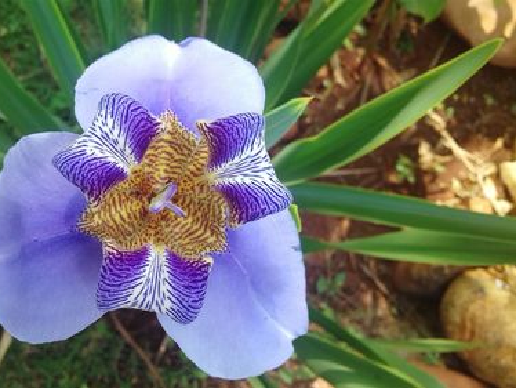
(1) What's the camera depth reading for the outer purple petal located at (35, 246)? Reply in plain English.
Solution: The outer purple petal located at (35, 246) has a depth from the camera of 33.6 cm.
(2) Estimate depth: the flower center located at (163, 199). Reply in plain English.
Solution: Seen from the camera, the flower center located at (163, 199) lies at a depth of 31.8 cm.
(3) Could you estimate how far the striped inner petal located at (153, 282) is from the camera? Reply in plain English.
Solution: The striped inner petal located at (153, 282) lies at roughly 32.3 cm from the camera.
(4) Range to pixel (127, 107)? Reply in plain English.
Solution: Pixel (127, 107) sits 32.2 cm from the camera.
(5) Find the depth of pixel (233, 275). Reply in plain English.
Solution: The estimated depth of pixel (233, 275) from the camera is 34.4 cm.
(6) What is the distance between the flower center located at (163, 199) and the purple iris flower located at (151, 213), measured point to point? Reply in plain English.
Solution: The flower center located at (163, 199) and the purple iris flower located at (151, 213) are 0.9 cm apart.
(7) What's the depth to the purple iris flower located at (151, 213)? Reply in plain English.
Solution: The purple iris flower located at (151, 213) has a depth from the camera of 32.5 cm.
